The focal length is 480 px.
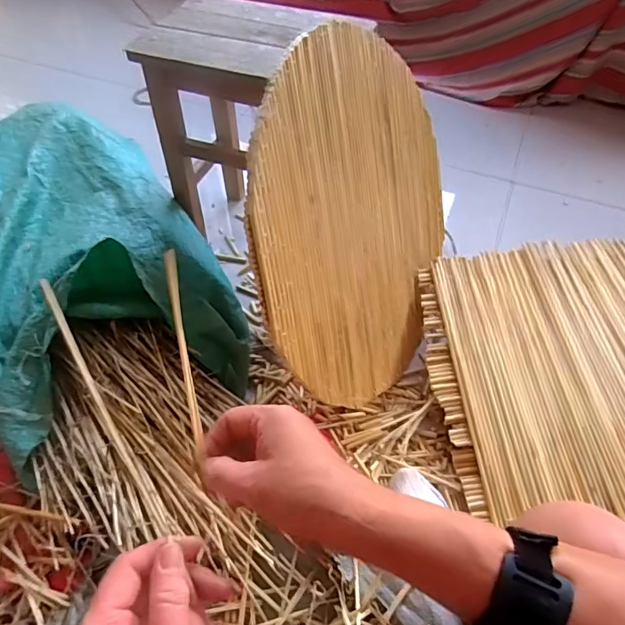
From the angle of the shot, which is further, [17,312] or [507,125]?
[507,125]

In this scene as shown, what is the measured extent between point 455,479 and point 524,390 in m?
0.20

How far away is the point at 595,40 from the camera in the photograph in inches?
53.63

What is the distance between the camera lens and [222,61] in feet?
2.49

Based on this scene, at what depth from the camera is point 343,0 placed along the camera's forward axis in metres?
1.59

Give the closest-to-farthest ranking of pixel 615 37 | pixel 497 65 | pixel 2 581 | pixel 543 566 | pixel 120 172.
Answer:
1. pixel 543 566
2. pixel 2 581
3. pixel 120 172
4. pixel 615 37
5. pixel 497 65

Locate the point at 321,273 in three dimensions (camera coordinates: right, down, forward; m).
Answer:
(0.012, -0.055, 0.679)

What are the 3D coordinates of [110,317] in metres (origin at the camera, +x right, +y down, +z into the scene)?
(-0.331, 0.009, 0.792)

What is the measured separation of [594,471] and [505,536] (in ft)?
2.04

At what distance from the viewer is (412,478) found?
0.77m

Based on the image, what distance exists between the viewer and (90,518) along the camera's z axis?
2.207 feet

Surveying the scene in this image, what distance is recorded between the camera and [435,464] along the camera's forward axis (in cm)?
83.7

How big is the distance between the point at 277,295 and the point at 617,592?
433 millimetres

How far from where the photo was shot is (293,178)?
612 millimetres

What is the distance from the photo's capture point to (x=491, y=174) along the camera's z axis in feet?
4.46

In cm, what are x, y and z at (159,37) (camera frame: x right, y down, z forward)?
(-25.1, -45.3, 79.5)

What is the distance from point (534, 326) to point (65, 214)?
0.95 m

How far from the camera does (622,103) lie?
58.08 inches

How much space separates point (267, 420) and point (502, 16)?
1.59 m

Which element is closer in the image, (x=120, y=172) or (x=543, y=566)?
(x=543, y=566)

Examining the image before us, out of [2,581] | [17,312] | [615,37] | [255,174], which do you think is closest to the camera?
[255,174]

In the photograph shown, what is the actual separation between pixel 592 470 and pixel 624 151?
1.23 metres

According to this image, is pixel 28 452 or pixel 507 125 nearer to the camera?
pixel 28 452
